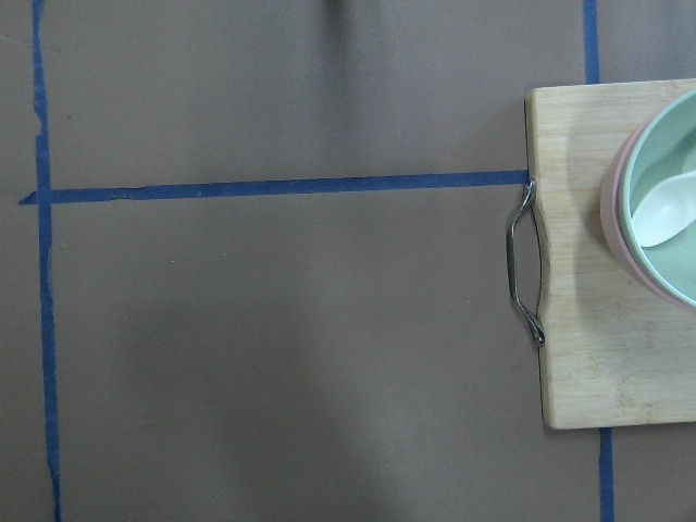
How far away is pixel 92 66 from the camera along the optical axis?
36.5 cm

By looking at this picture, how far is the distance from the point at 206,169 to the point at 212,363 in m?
0.141

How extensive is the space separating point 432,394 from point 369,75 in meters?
0.235

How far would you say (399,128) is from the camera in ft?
1.195

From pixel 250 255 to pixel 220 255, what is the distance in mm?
22

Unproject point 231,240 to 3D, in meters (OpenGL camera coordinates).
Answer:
(-0.086, 0.013, -0.365)

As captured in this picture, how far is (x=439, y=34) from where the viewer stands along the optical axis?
364 mm

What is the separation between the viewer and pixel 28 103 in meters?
0.365

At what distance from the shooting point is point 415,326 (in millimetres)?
364

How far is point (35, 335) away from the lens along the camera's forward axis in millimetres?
365

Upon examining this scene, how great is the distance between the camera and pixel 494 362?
0.364 meters

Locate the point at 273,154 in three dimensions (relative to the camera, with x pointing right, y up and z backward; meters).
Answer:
(-0.055, 0.076, -0.365)

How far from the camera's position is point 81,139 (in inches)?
14.38

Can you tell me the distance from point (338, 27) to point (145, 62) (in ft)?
0.469

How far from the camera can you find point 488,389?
364mm

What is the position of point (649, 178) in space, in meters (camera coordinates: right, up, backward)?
(0.195, 0.052, -0.326)

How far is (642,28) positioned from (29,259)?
47.6 cm

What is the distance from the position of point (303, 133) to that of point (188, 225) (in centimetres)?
10.7
